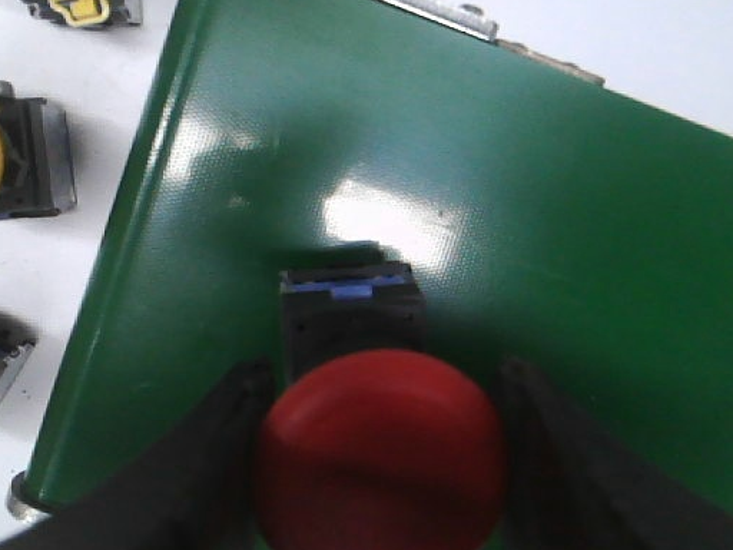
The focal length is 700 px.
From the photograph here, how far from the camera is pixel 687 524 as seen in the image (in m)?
0.07

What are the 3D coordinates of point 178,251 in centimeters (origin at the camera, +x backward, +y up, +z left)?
(-18.0, 0.6, 4.8)

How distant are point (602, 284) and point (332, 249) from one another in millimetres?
75

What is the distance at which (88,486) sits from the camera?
0.18 m

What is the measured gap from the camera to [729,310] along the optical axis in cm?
19.8

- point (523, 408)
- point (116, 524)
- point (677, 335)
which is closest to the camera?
point (116, 524)

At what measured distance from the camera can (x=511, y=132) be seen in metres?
0.18

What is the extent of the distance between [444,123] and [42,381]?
169 mm

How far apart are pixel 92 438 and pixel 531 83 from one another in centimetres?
14.6

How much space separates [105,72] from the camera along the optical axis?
239 mm

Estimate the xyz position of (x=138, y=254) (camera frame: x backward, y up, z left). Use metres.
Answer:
(-0.179, 0.005, 0.057)

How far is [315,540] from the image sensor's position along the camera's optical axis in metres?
0.10

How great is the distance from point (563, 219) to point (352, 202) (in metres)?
0.06

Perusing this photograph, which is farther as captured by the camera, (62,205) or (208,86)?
(62,205)

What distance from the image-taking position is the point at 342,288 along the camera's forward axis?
5.92 inches

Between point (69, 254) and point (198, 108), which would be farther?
point (69, 254)

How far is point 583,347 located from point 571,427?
0.362 ft

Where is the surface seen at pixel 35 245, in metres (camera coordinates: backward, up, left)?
(-0.245, 0.010, 0.113)

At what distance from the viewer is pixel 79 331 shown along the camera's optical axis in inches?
7.23

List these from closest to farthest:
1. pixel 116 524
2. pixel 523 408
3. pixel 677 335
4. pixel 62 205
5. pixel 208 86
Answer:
pixel 116 524, pixel 523 408, pixel 208 86, pixel 677 335, pixel 62 205

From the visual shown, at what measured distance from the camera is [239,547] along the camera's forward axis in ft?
0.30

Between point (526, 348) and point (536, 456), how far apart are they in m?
0.10
